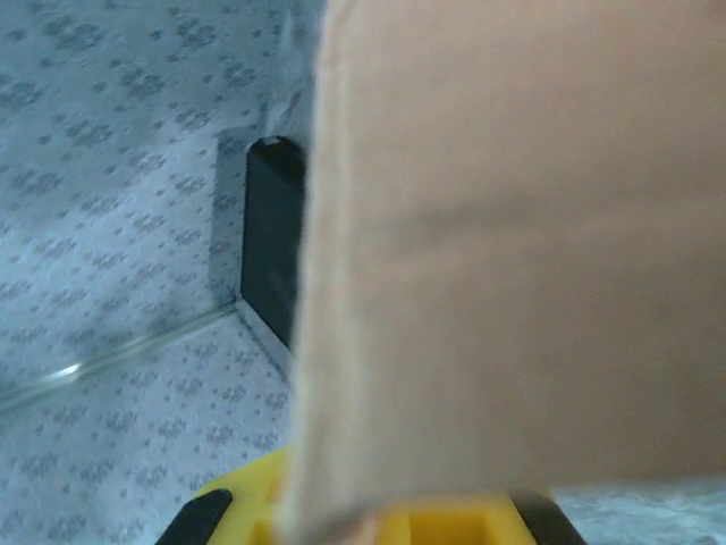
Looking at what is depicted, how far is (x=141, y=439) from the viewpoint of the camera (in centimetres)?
79.0

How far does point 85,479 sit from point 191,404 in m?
0.20

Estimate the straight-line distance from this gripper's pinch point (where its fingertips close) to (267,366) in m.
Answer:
0.91

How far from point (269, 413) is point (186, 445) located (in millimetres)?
163

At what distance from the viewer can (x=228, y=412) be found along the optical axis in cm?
87.2

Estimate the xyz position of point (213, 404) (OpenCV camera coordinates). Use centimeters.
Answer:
(-29.8, 26.0, 87.2)

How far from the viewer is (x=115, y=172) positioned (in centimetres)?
58.4

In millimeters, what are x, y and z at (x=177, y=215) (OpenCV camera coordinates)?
(-303, -94, 715)

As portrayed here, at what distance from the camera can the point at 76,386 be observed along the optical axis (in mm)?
811

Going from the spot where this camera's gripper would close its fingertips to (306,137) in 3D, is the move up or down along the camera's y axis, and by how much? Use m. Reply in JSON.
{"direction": "up", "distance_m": 0.217}

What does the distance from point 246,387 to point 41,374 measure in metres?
0.36

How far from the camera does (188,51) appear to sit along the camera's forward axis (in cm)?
52.8

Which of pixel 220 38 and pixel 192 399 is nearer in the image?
pixel 220 38

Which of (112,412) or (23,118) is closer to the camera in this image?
(23,118)

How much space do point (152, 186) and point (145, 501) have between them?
0.52 m

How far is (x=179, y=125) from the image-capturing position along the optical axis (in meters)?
0.59

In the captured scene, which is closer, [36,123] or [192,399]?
[36,123]

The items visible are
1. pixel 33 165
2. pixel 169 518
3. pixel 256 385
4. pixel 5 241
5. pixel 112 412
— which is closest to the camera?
pixel 33 165

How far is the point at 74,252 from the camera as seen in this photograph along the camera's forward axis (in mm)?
638

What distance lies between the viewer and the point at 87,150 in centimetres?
53.8

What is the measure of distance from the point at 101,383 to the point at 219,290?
0.28 metres

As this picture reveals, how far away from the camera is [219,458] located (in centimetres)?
81.4

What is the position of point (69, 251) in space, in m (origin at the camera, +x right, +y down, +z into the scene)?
(-0.423, -0.031, 0.630)

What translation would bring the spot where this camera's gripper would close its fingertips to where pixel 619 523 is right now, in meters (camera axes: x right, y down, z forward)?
(0.257, 0.218, 0.350)

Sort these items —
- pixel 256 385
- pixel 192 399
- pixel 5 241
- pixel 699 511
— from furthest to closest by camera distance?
1. pixel 256 385
2. pixel 192 399
3. pixel 5 241
4. pixel 699 511

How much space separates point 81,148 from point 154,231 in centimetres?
19.5

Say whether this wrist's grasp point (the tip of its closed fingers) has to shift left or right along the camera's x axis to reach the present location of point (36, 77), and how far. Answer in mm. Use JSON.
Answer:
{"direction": "left", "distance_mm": 335}
